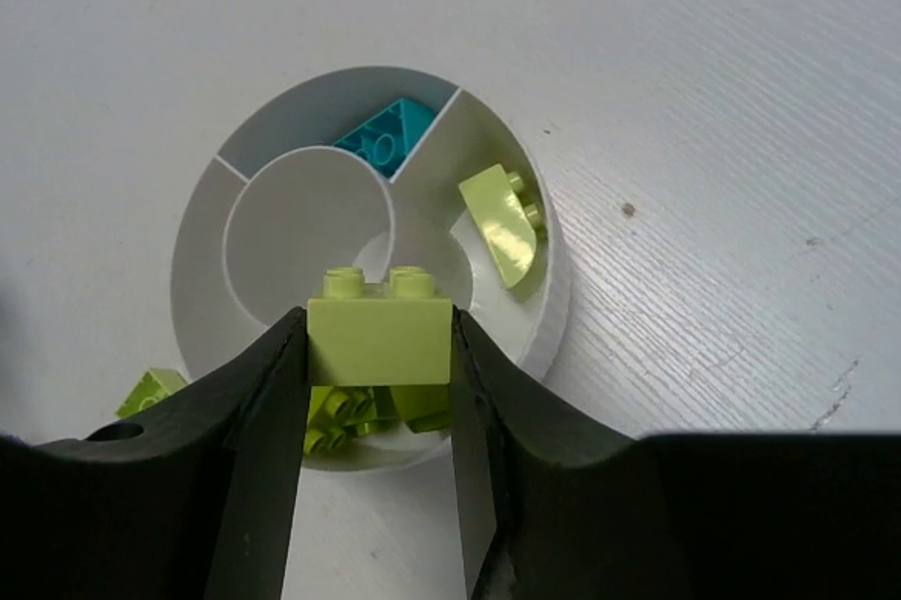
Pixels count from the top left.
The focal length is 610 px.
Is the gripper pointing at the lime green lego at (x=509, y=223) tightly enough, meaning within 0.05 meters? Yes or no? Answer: No
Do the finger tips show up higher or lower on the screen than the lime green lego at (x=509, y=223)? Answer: Lower
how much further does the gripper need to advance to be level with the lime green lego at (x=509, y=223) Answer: 0.072 meters
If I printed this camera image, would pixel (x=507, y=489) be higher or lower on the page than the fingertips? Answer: Lower
